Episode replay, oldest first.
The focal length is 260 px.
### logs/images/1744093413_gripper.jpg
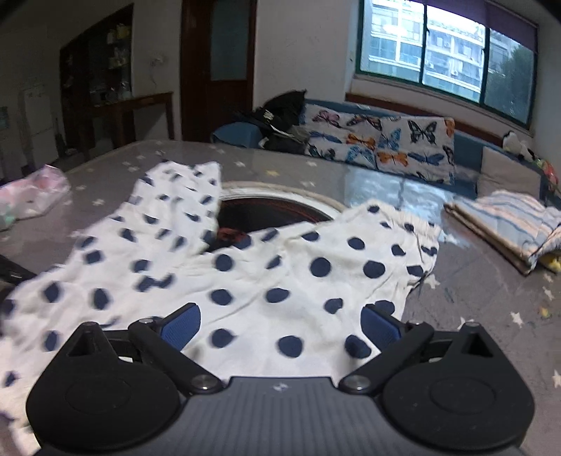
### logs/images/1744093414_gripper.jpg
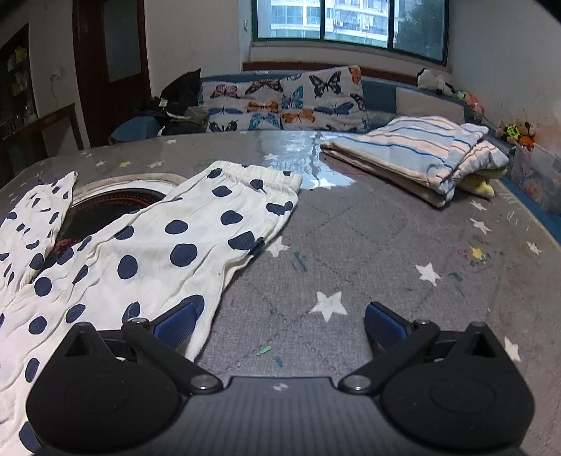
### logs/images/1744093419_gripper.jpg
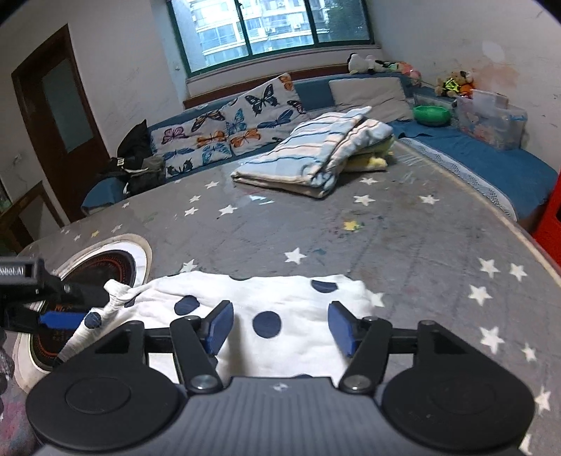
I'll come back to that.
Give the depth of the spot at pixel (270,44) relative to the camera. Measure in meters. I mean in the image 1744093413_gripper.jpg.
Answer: 1.72
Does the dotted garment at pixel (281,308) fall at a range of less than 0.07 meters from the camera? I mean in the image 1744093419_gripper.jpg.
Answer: no
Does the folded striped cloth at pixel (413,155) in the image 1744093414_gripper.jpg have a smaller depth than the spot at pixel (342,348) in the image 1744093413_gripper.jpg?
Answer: no
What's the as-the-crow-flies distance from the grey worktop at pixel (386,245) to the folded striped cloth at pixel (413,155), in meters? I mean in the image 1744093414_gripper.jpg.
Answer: 0.14
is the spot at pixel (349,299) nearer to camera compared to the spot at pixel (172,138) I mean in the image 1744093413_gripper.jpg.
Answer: yes
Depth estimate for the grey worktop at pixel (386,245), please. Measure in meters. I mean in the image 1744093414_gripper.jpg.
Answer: 0.21
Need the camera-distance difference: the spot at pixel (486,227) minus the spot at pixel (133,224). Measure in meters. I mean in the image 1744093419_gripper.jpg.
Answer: -0.20
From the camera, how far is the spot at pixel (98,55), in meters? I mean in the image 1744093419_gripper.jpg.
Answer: 1.32
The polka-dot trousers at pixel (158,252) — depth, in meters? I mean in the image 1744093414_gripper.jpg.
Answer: 0.19
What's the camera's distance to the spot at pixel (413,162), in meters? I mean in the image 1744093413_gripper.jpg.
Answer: 1.55
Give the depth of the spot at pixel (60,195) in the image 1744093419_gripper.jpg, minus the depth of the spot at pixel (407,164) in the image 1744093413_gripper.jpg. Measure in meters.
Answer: 0.40
